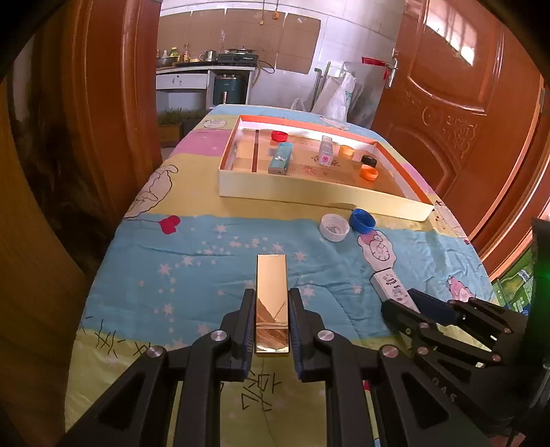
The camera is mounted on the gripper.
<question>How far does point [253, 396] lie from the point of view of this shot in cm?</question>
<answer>10.5 centimetres.</answer>
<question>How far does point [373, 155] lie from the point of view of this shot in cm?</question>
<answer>38.3 centimetres.</answer>
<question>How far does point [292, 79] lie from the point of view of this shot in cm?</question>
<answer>159.0 centimetres.</answer>
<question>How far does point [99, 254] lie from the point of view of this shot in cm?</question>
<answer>15.4 centimetres.</answer>
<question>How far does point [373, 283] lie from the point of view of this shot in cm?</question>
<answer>17.5 centimetres.</answer>
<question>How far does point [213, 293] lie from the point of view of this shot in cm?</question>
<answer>14.9 centimetres.</answer>
